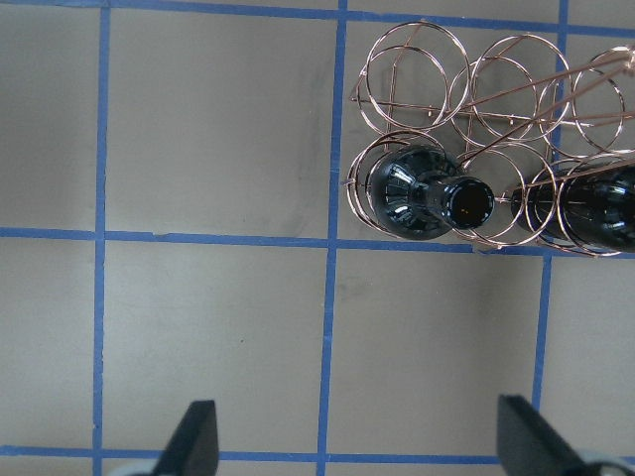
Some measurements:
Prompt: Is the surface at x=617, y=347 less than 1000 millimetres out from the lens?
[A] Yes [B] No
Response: A

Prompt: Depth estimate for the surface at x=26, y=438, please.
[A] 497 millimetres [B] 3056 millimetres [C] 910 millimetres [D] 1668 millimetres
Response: A

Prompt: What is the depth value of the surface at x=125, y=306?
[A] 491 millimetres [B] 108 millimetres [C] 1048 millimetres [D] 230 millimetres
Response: A

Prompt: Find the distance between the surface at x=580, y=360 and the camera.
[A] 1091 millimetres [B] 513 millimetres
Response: B

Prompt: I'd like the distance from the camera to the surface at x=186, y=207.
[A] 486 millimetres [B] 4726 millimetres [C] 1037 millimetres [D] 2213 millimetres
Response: A

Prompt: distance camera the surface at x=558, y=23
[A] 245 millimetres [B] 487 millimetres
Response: B

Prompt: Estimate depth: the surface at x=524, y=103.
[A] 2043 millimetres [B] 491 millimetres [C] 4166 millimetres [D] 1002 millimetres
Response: B

